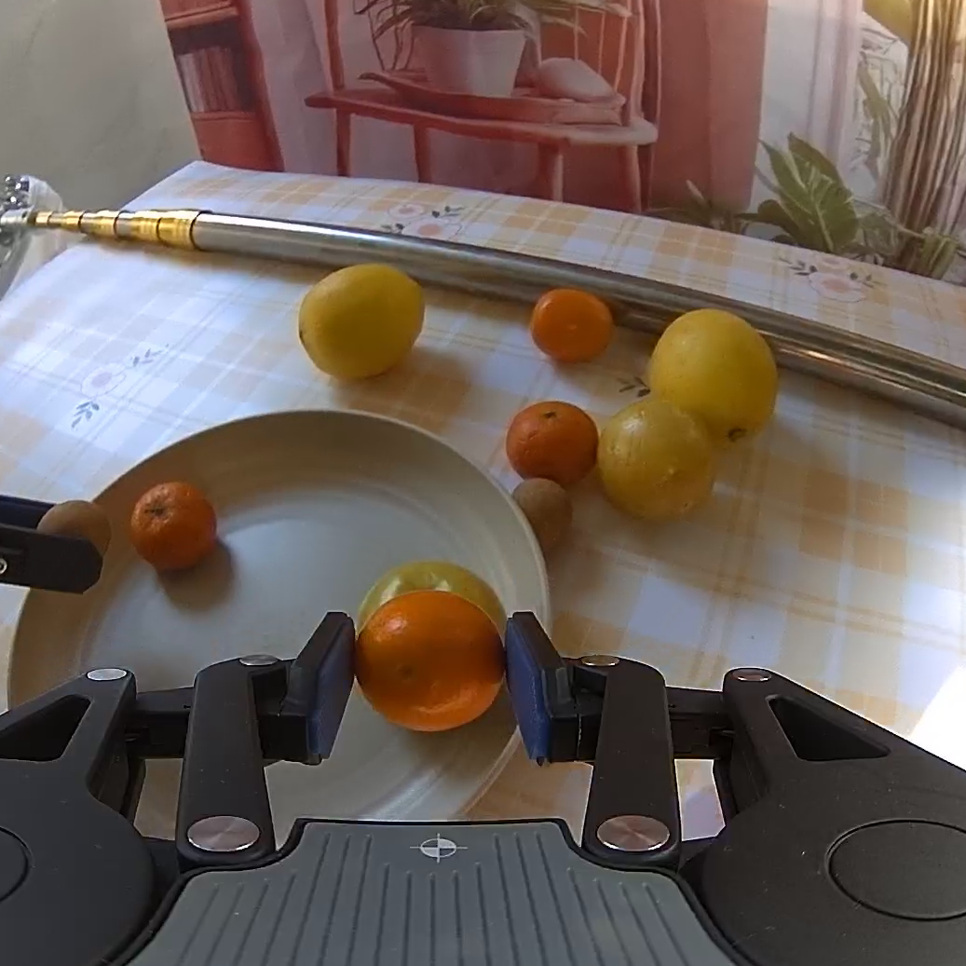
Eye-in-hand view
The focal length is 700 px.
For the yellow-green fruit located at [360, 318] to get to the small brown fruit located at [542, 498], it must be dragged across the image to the right.
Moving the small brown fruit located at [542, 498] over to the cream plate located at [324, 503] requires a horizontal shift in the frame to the left.
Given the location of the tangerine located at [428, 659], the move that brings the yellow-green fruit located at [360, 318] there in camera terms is 3.2 cm to the right, 10.5 cm down and 18.7 cm back.
